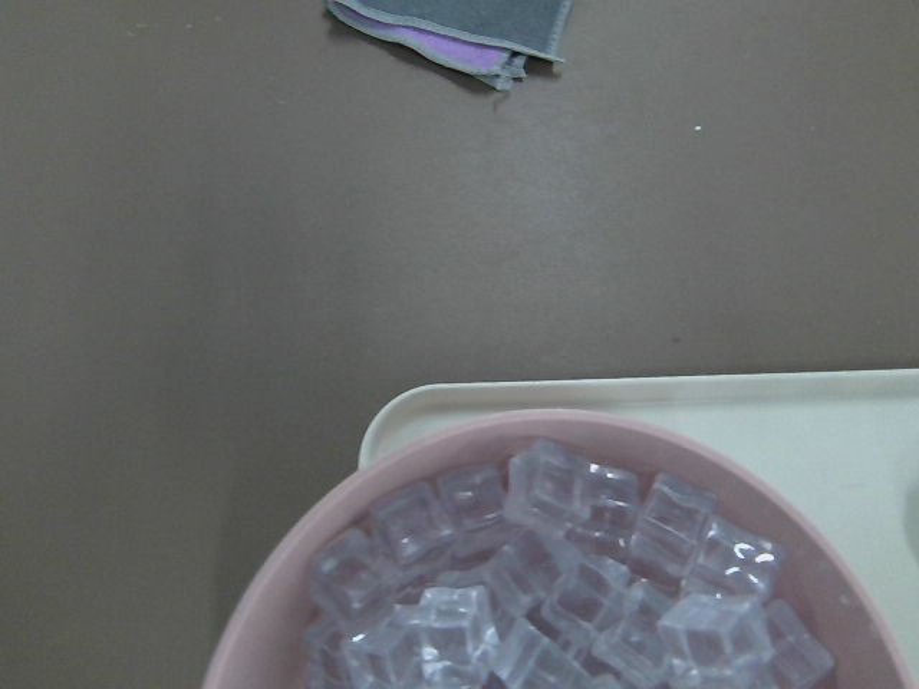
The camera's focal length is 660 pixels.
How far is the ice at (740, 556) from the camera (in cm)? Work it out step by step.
True span ≈ 2.1 cm
Edge pixels: (724, 594), (751, 532)
Span in the image = sqrt((751 - 724)^2 + (594 - 532)^2) = 68 px
Distance = focal length * true span / span in the image = 660 * 2.1 / 68 = 20.4 cm
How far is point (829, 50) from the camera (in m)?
0.38
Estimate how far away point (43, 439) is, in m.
0.30
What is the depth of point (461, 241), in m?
0.34
